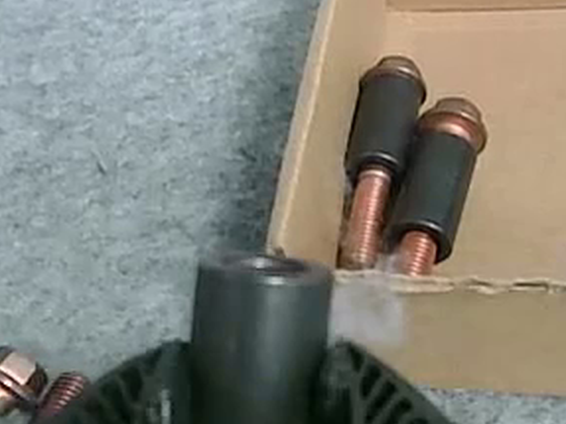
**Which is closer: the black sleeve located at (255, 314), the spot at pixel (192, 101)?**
The black sleeve located at (255, 314).

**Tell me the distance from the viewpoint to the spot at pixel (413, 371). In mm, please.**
209 millimeters.

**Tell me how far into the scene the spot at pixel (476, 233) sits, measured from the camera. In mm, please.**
243 millimeters.

